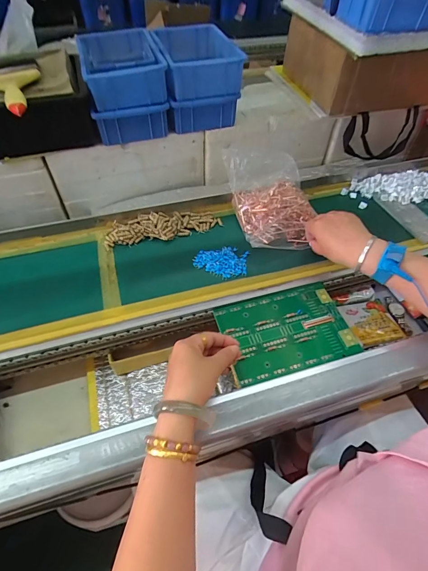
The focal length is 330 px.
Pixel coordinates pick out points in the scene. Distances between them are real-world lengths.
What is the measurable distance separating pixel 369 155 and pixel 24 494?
860 millimetres

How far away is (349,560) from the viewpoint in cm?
19.6

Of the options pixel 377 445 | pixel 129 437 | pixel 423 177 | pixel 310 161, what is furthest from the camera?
pixel 310 161

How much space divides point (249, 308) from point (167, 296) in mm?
122

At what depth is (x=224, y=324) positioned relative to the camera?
0.471 metres

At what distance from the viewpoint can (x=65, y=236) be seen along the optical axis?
21.53 inches

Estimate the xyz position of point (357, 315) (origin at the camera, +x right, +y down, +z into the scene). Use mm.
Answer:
(238, 50, 546)

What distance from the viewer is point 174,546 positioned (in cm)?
26.7

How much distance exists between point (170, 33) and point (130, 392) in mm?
676

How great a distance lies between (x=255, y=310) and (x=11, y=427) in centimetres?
39.6

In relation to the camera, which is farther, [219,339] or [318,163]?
[318,163]

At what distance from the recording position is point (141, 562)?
0.251 m

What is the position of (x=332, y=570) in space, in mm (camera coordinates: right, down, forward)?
(72, 172, 198)

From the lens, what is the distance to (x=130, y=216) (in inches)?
22.03

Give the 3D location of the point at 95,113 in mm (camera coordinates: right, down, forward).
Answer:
(-195, -283, 541)

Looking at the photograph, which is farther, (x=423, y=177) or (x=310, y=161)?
(x=310, y=161)

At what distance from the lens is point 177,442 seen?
11.72 inches

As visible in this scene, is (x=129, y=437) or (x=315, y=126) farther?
(x=315, y=126)

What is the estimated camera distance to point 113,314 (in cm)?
45.6

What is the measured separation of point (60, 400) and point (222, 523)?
0.293 meters

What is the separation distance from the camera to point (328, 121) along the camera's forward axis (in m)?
0.671

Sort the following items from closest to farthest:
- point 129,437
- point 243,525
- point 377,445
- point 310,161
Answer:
point 129,437 → point 243,525 → point 377,445 → point 310,161

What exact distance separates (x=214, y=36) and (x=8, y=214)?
52.5cm
